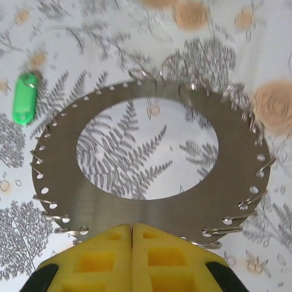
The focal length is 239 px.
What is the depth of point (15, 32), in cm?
24.1
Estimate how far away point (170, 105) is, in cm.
18.9
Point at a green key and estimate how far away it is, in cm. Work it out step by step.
Pixel: (24, 106)
Edges: (22, 125), (28, 72)
Size in pixels = √((28 - 22)² + (125 - 72)²) = 53 px
True size ≈ 5.0 cm
Distance from the camera = focal length · true size / size in pixels = 239 · 5.0 / 53 = 22.5 cm
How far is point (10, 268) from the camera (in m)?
0.19
